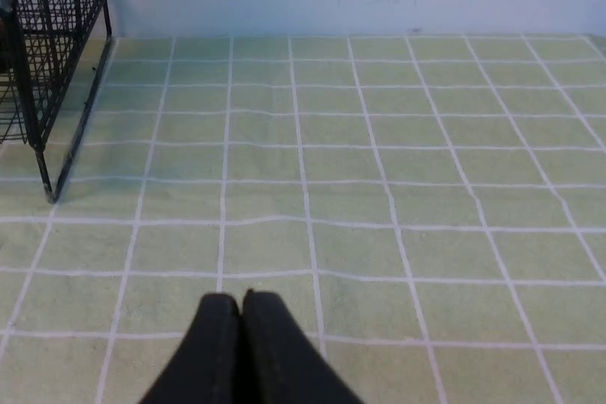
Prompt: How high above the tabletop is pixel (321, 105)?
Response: ~0.0 centimetres

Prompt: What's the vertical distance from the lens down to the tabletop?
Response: ~24.4 centimetres

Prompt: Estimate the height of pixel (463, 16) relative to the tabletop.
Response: ~1.5 centimetres

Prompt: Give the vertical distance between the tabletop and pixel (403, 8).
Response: ~2.2 centimetres

